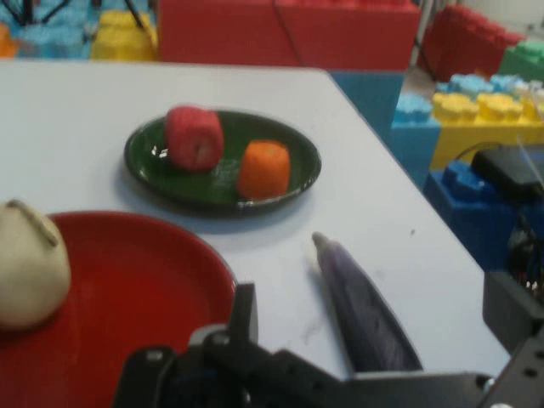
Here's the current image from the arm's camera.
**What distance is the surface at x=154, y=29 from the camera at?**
It's roughly 1.308m from the lens.

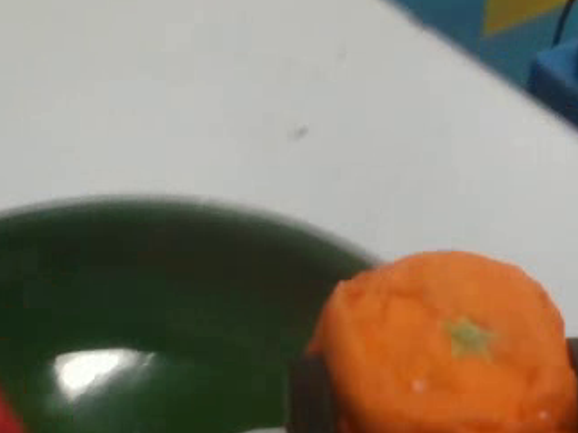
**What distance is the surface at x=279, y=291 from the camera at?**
It's roughly 0.326m from the lens.

